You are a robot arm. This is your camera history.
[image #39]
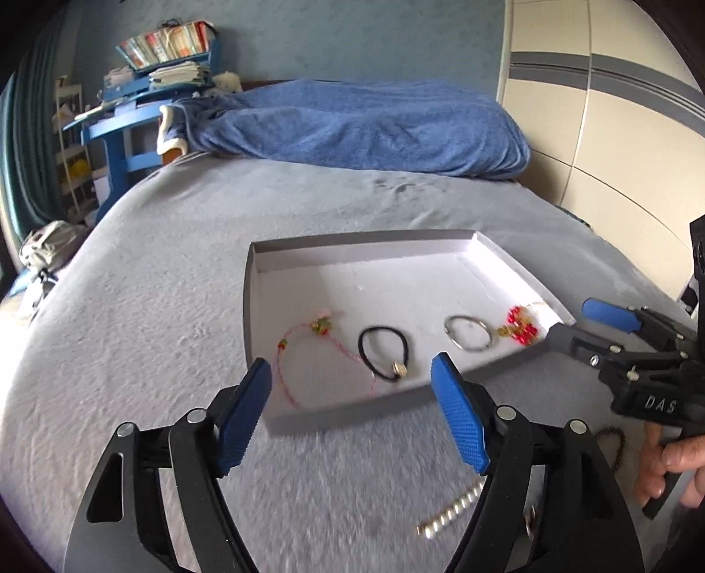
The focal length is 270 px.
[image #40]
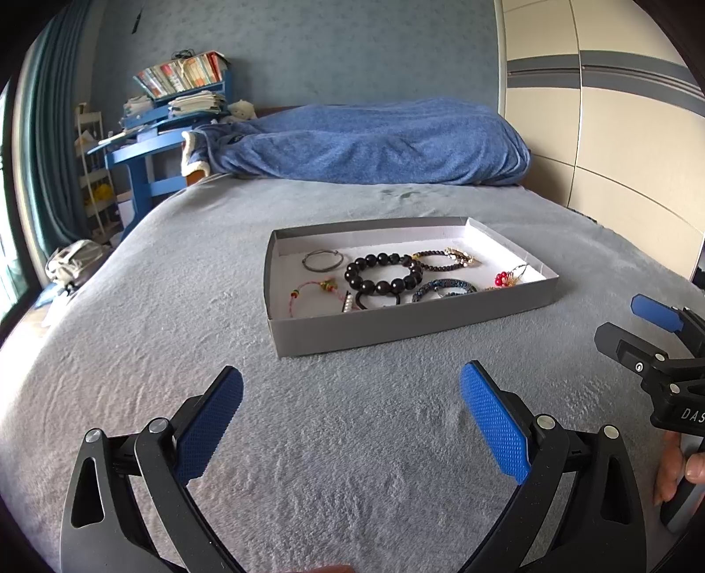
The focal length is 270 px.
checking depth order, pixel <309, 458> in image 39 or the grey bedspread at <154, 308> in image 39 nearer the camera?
Pixel <309, 458> in image 39
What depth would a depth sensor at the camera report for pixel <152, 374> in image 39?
About 16.3 centimetres
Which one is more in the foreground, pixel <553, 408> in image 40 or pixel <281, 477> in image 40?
Pixel <281, 477> in image 40
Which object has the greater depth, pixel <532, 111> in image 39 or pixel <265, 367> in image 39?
Pixel <532, 111> in image 39
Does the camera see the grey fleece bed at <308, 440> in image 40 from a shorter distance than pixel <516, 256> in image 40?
Yes
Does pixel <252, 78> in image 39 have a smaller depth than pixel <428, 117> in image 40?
No
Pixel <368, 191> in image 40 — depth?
About 68.9 centimetres
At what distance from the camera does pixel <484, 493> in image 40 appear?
About 10.3 centimetres
